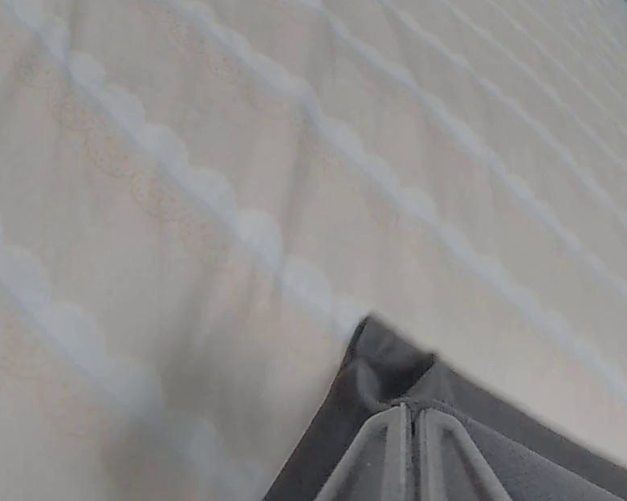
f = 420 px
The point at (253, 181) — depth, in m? 0.193
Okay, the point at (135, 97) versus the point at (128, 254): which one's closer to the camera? point at (128, 254)
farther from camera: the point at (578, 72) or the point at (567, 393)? point at (578, 72)
